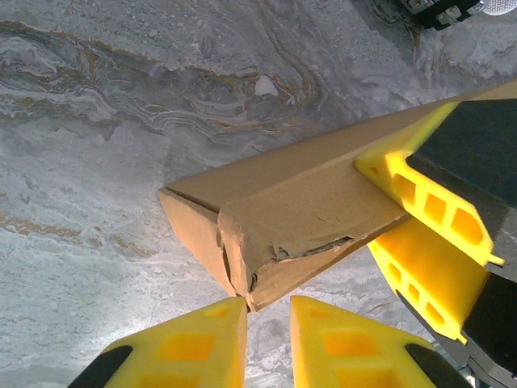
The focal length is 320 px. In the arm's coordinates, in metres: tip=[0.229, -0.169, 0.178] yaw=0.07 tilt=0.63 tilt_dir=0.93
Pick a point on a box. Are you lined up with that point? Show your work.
Box: pixel (270, 218)
Where the gripper would land if it went straight down: (238, 292)
Gap right in the picture: about 0.010 m
Gap up in the picture: about 0.027 m
Picture right, in the arm's axes = (cos(yaw), sin(yaw)) = (cos(0.07), sin(0.07)) = (0.998, 0.070)
Picture up, in the arm's axes = (-sin(yaw), cos(yaw)) = (-0.070, 0.998)
Move = gap right * picture right + gap up * picture up = 0.010 * (0.998, 0.070) + 0.027 * (-0.070, 0.998) = (0.008, 0.028) m
New position = tip + move = (0.229, -0.169) + (0.008, 0.028) = (0.237, -0.141) m
Distance to move = sqrt(0.008^2 + 0.028^2) = 0.029 m
Lined up (within 0.02 m)? 0.029 >= 0.02, so no
